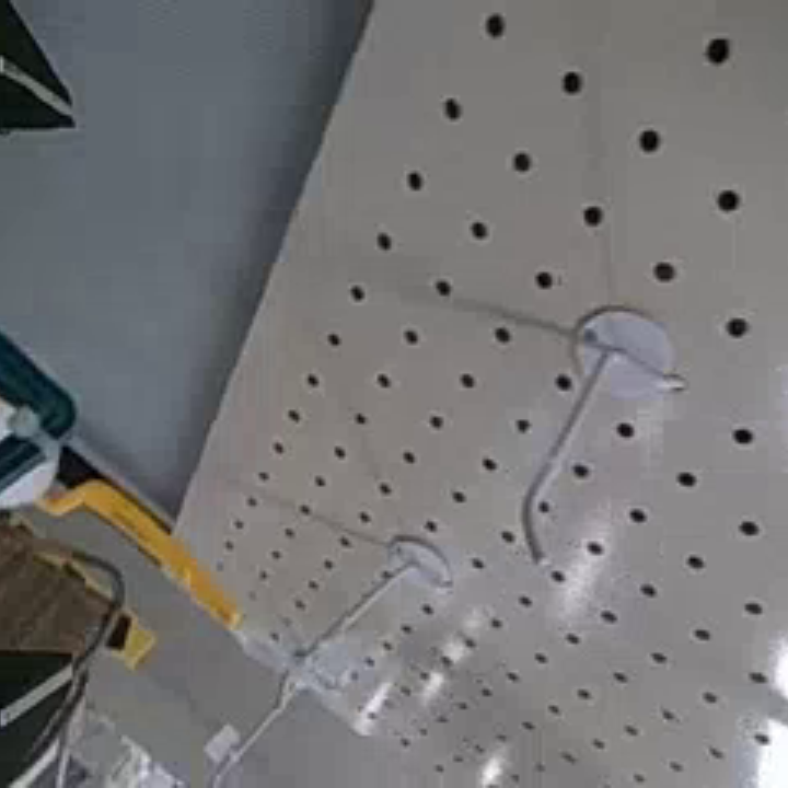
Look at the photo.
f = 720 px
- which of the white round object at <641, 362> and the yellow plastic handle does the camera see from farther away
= yellow plastic handle
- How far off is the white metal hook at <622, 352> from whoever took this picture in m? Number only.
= 0.246
